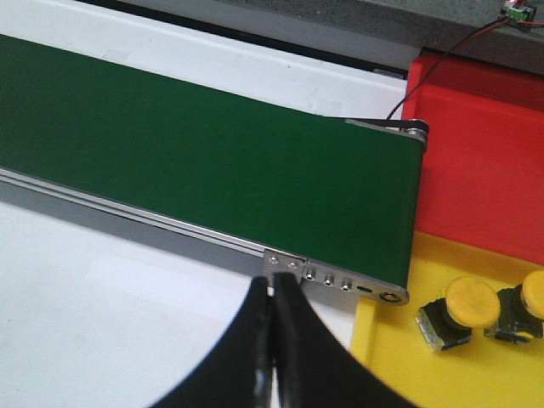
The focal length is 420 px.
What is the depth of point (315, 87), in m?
0.523
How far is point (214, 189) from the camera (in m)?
0.352
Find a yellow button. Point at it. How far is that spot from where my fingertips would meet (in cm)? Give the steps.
Where the fingertips would meet: at (280, 309), depth ≈ 11.7 cm
Yellow button: at (473, 303), depth ≈ 30.3 cm
Ahead = object depth - fingertip depth = 30.3 - 11.7 = 18.6 cm
Right of the fingertips ≈ 14.3 cm
Down from the fingertips ≈ 4.7 cm
Straight-line distance = √(ahead² + right² + down²) = √(18.6² + 14.3² + 4.7²) = 23.9 cm
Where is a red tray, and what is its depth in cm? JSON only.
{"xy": [482, 178], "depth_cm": 45.6}
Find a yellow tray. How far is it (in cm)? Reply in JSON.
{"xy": [488, 371], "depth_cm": 34.8}
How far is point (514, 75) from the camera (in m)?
0.489
